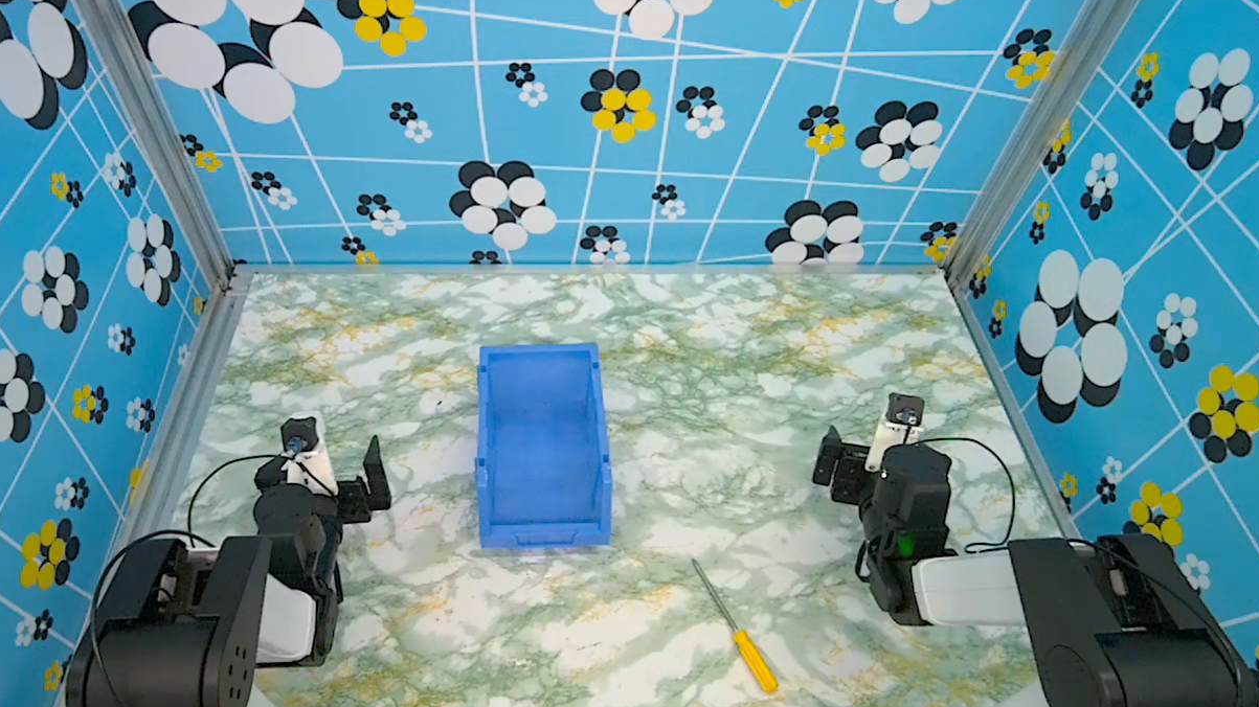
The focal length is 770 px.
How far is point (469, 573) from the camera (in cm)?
91.6
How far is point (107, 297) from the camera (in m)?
0.965
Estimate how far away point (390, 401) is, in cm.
107.2
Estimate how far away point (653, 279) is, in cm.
121.6
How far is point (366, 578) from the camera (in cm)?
91.2
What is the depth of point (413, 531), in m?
0.949
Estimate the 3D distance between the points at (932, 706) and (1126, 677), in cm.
41.9
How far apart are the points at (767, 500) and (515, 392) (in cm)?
35.1
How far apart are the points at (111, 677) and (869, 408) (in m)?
0.931
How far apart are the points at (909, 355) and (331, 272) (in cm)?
88.8
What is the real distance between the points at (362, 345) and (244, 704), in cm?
68.0
